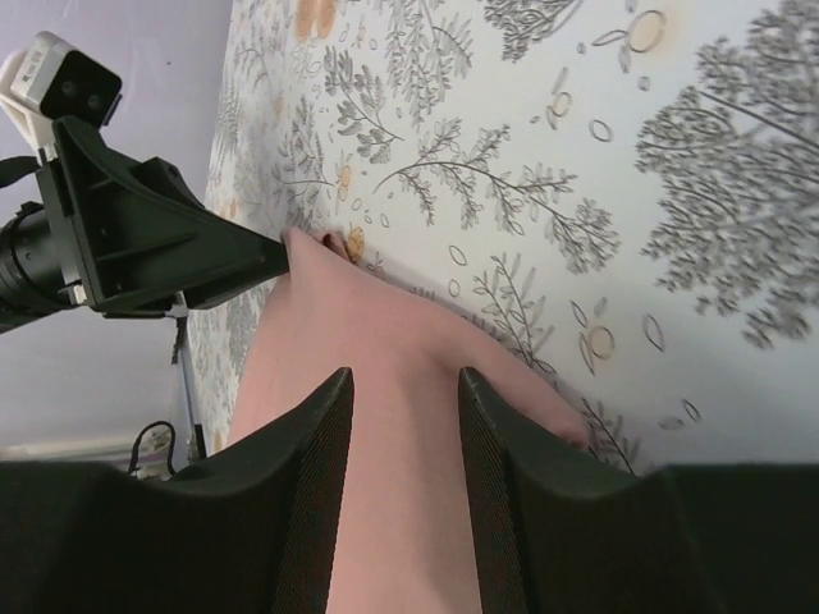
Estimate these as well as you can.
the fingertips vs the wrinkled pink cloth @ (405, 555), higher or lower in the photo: higher
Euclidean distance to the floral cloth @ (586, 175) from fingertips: 7.4 centimetres
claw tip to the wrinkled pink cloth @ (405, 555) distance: 6.4 centimetres
